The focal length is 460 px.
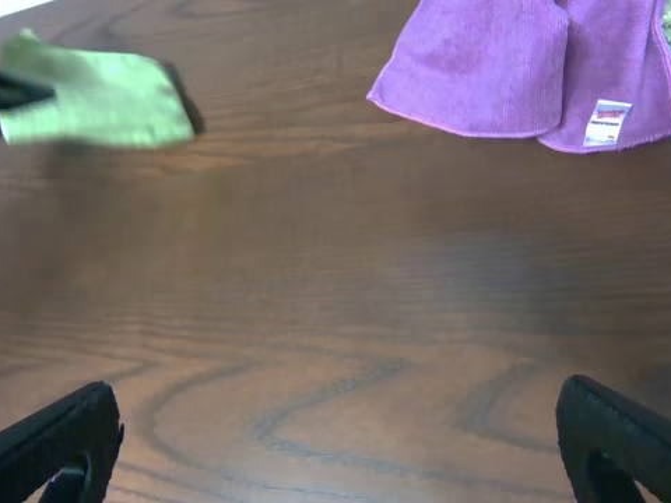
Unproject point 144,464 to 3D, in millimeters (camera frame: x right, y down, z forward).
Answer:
(-136, 152, 320)

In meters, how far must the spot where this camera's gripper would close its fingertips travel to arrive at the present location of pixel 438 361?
0.210

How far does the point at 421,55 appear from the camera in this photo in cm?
37.5

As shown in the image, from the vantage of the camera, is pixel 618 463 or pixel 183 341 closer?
pixel 618 463

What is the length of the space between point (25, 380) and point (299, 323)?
0.828 ft

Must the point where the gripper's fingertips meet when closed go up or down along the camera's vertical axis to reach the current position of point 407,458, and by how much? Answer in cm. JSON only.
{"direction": "down", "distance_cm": 9.0}

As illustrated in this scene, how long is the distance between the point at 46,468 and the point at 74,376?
1.132 feet

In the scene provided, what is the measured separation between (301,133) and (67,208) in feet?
0.837

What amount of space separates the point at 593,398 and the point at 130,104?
0.454m

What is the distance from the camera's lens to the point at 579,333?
10.77 inches

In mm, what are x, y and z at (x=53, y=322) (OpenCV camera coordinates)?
(-252, 63, 399)

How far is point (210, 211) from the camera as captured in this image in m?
0.397

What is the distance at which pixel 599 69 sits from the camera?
11.97 inches

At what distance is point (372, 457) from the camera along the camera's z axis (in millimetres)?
279

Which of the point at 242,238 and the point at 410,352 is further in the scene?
the point at 242,238

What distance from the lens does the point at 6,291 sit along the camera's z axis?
43.3cm

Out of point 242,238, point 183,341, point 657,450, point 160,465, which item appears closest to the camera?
point 657,450

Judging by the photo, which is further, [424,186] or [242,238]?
[242,238]

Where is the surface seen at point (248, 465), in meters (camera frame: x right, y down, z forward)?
(-0.058, 0.142, 0.298)

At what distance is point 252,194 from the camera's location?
391mm

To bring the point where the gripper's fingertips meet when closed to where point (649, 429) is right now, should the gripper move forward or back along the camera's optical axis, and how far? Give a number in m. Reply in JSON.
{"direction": "back", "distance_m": 0.027}

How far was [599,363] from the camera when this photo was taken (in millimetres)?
264

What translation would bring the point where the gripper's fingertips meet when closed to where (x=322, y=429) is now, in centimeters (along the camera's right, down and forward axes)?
(-0.7, 8.1, 19.9)

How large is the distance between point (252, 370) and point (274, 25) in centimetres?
35.7

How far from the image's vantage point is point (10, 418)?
0.370 m

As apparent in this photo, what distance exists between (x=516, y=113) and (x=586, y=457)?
0.278 meters

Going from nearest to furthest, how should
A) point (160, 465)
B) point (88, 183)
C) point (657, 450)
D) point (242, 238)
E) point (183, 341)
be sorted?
point (657, 450) < point (160, 465) < point (183, 341) < point (242, 238) < point (88, 183)
